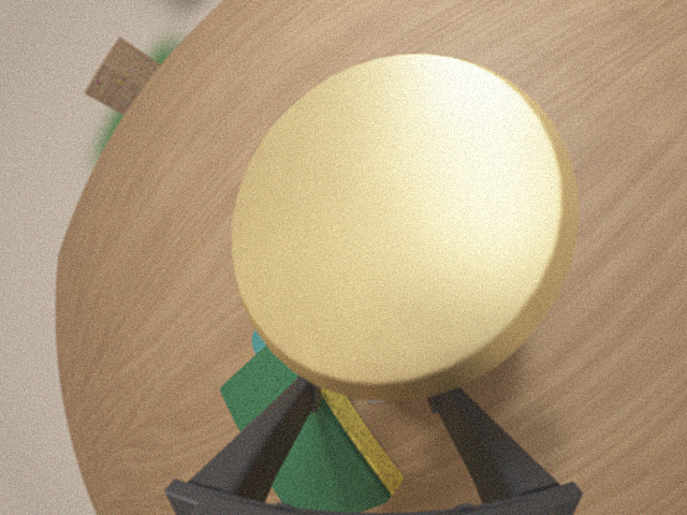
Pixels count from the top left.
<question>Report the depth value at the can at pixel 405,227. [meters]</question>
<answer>0.046</answer>
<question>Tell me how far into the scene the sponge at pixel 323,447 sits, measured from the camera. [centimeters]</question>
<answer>13.1</answer>
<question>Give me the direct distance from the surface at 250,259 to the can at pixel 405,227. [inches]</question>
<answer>1.3</answer>
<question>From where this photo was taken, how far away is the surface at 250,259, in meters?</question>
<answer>0.061</answer>
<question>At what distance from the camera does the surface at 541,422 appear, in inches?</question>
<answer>4.2</answer>
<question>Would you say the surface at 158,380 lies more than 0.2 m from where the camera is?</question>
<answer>yep</answer>
